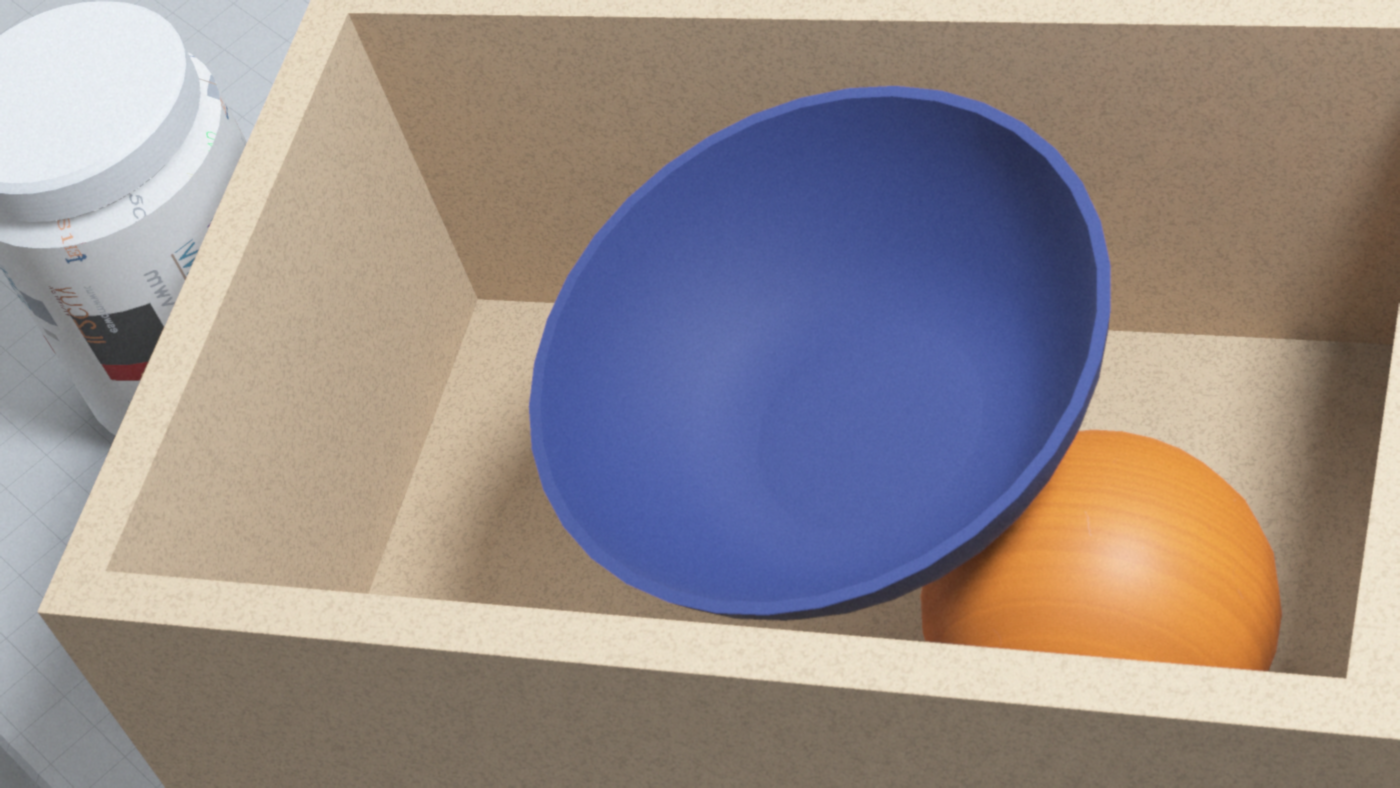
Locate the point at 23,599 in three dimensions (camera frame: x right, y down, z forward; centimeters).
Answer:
(-19.0, 5.8, 81.8)

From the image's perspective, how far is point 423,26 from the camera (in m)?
0.752

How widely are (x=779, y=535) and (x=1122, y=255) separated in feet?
0.453

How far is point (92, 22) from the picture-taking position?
0.785 meters

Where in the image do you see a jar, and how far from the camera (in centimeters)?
(106,184), 75.4 centimeters

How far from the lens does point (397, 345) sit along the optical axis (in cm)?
79.5

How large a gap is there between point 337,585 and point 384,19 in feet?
0.488

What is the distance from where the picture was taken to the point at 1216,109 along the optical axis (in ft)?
2.309

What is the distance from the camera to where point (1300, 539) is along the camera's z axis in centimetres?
72.8

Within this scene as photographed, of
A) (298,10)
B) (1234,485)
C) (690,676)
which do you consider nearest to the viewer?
(690,676)

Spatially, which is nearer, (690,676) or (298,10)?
(690,676)

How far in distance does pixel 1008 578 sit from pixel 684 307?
112mm

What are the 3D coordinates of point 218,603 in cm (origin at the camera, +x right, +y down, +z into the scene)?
(-10.6, 4.6, 64.3)

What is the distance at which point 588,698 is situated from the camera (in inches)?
24.50

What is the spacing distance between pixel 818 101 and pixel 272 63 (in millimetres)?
294

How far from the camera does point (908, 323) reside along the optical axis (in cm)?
69.7

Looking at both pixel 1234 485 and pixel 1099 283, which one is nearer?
pixel 1099 283

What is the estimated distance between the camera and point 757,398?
0.703 m
